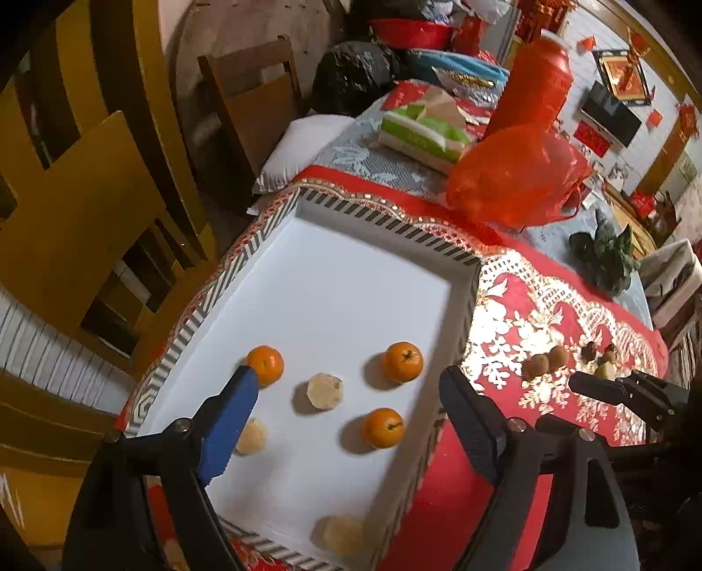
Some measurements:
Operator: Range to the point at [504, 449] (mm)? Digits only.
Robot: 62
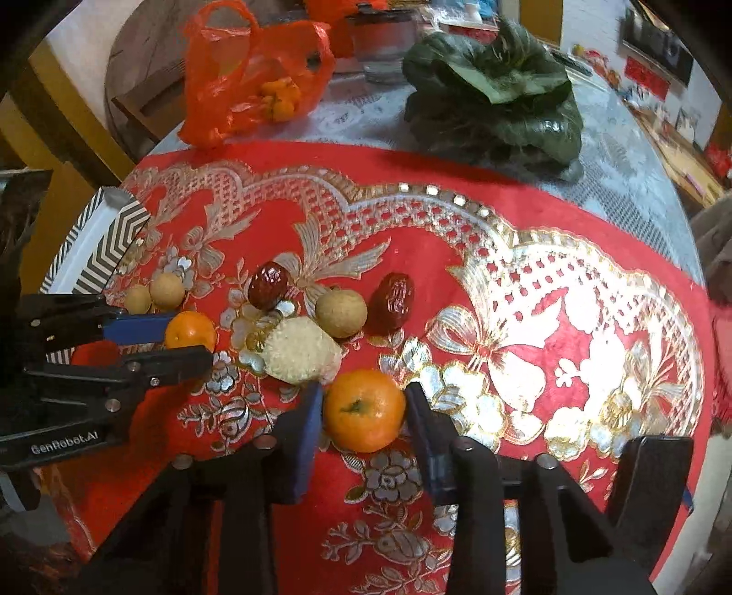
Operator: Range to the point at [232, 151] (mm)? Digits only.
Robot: 248
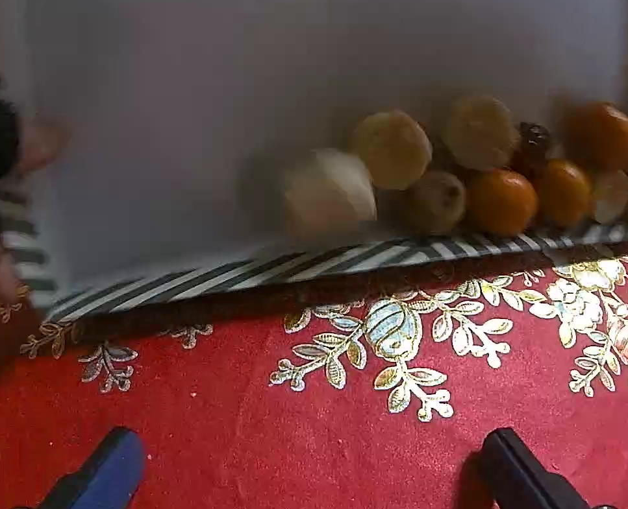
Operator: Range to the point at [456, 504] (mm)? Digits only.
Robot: 92
